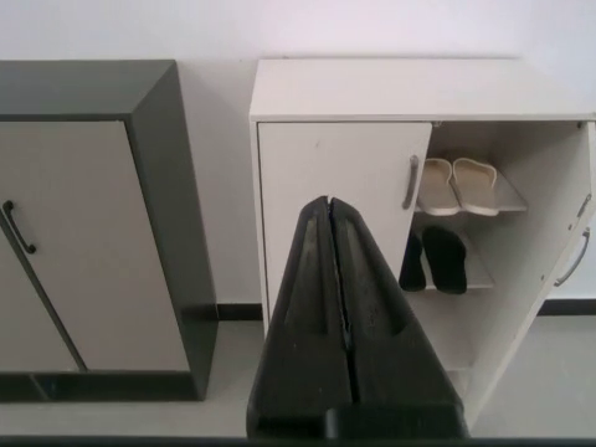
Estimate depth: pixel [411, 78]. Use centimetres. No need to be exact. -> roughly 71cm
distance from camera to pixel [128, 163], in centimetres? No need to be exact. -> roughly 62cm
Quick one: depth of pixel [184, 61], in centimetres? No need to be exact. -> roughly 80cm
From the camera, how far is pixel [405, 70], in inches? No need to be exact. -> roughly 29in
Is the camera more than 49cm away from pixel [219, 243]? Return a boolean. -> true
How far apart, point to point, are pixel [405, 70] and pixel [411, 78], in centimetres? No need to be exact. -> roughly 5cm
